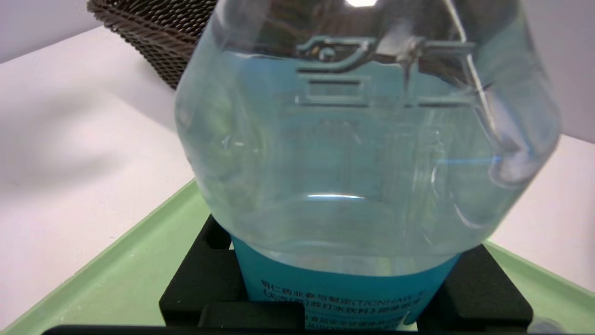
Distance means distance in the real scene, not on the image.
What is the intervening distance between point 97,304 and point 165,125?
192mm

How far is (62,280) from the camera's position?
0.211m

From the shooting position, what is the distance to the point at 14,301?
0.204 metres

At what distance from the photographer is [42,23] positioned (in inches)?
18.03

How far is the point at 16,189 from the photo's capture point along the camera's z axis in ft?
0.903

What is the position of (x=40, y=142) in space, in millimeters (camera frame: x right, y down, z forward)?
(-279, -29, 321)

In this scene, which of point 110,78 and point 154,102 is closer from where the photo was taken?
point 154,102

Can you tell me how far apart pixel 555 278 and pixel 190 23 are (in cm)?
43.3

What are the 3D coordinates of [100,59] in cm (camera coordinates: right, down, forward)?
(-30.1, -16.5, 45.0)

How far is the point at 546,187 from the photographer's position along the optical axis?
24.8 cm

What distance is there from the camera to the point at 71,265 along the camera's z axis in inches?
8.63

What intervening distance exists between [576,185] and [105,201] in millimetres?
398

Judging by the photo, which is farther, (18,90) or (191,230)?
(18,90)

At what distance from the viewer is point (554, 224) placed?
8.79 inches

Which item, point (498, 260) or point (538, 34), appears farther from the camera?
point (538, 34)

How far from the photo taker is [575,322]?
175 millimetres

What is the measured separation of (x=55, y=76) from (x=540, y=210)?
58.8 cm

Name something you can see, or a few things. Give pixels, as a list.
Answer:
- bottle (362, 139)
